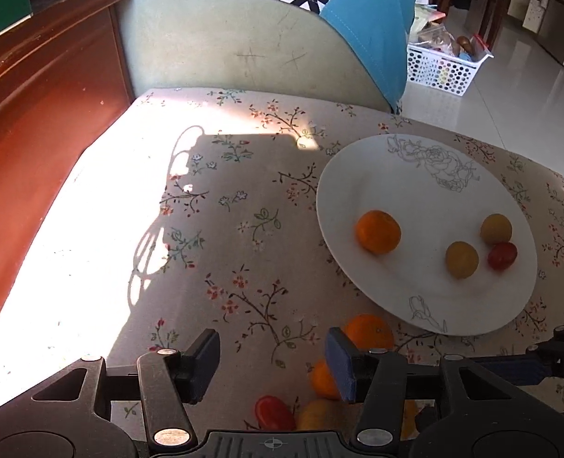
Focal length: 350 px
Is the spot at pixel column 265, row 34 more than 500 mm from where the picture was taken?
no
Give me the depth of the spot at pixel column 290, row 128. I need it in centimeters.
approx. 33.7 cm
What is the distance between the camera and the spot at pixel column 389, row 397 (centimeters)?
approx. 7.3 cm
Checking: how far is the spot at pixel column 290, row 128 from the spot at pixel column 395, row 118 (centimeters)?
approx. 12.0 cm
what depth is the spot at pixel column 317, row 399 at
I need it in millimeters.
approx. 176 mm
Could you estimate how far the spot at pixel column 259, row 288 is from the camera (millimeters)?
approx. 234 mm
